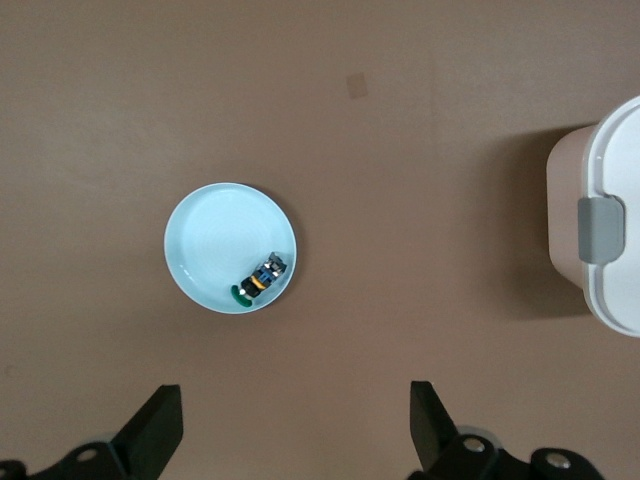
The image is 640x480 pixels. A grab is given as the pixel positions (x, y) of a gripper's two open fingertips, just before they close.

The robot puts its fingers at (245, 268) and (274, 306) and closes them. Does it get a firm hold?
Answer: Yes

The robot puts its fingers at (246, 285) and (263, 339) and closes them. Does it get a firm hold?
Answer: No

